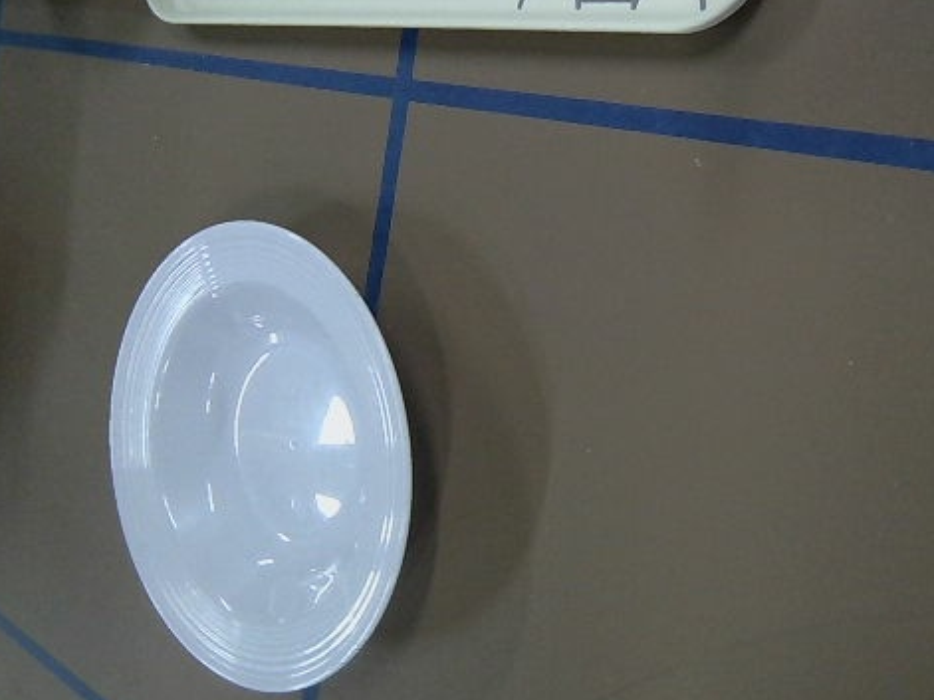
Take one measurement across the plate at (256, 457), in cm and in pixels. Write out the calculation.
Physical size: about 22.0 cm
Edge pixels: (243, 220), (277, 693)
Size in the image = sqrt((277 - 243)^2 + (693 - 220)^2) = 474 px
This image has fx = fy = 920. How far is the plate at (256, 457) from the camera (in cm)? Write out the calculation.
Distance = focal length * physical size / size in the image = 920 * 22.0 / 474 = 42.7 cm
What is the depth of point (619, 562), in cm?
36.4
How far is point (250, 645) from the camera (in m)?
0.438
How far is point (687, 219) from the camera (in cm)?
34.6
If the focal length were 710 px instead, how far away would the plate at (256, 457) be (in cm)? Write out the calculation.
Distance = focal length * physical size / size in the image = 710 * 22.0 / 474 = 33.0 cm
